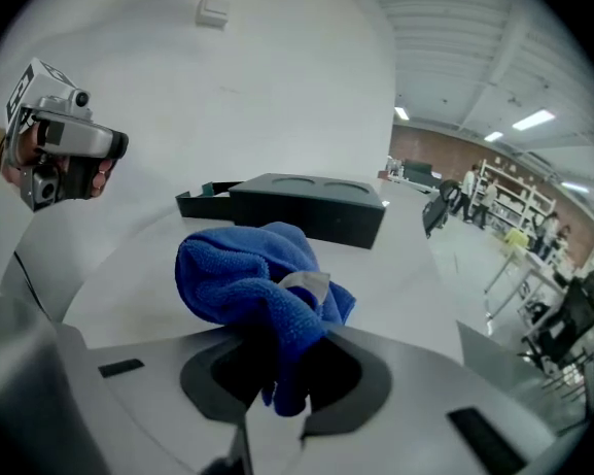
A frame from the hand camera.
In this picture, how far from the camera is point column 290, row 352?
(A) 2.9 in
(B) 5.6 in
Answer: A
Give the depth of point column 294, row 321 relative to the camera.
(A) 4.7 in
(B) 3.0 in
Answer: B
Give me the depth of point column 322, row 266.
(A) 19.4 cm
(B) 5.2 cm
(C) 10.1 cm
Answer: A
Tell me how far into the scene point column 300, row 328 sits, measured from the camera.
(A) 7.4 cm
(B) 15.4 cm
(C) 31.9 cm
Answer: A
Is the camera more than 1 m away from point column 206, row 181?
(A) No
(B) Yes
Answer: A
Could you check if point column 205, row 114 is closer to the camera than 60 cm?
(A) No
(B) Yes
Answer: B
